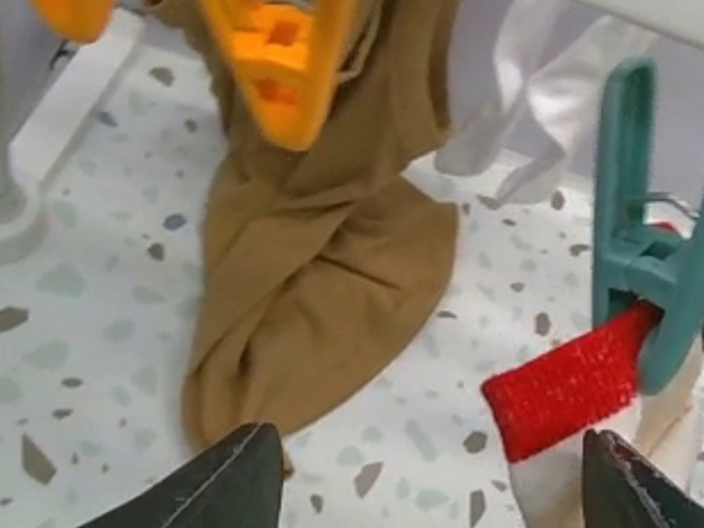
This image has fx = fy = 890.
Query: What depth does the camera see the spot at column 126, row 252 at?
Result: I'd say 0.611 metres.
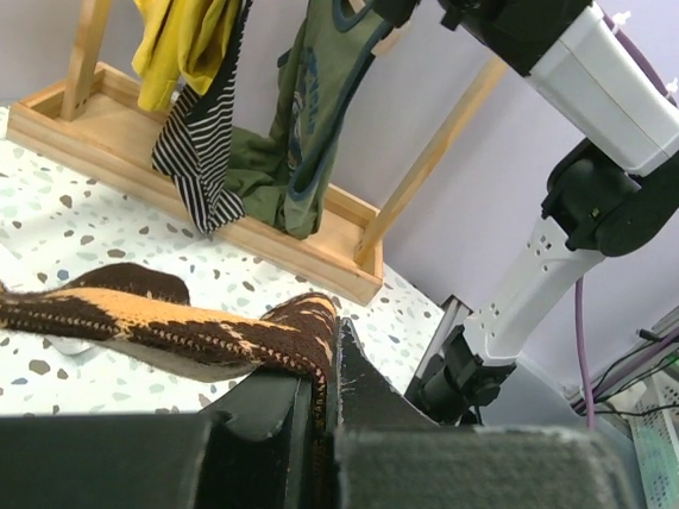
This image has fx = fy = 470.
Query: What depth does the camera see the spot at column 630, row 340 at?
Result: I'd say 0.821 metres.
